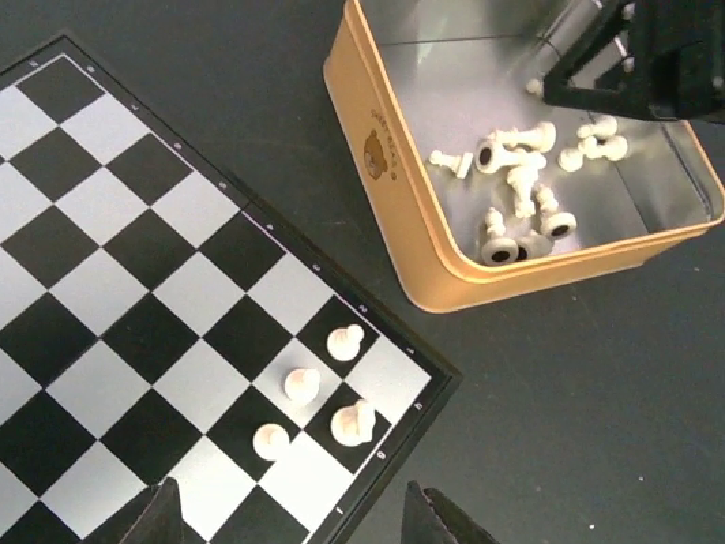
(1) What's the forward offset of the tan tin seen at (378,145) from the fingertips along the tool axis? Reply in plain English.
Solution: The tan tin seen at (378,145) is 23.2cm ahead.
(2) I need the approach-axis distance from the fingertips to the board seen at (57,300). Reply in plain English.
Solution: It's 14.9cm.
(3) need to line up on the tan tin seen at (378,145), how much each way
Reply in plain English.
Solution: Go 4.3cm to the right and 3.7cm up.
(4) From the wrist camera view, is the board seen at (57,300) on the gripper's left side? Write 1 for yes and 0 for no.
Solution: 1
